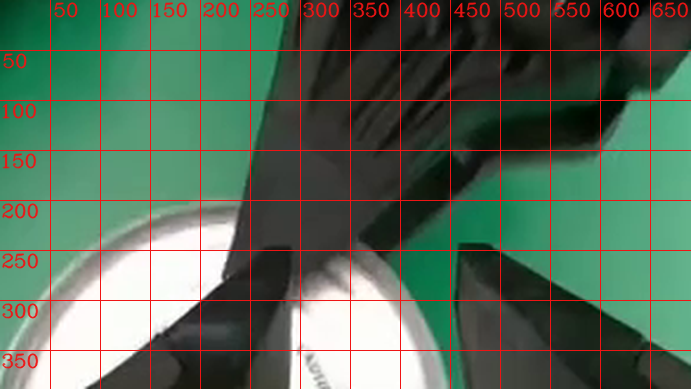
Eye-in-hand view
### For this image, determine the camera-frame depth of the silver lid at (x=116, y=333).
Somewhere near 14.6 centimeters.

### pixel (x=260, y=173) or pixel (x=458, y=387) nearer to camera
Should be pixel (x=260, y=173).

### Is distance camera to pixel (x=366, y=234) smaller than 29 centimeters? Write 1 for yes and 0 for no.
1

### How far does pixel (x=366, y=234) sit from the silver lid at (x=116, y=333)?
About 5.8 centimeters.

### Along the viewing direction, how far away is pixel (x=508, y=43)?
11.8 centimeters or so.

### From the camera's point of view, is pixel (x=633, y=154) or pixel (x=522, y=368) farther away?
Probably pixel (x=633, y=154).

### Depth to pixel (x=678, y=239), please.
Pixel (x=678, y=239) sits about 26.0 centimeters away.

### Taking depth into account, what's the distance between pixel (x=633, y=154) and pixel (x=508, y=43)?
About 17.4 centimeters.

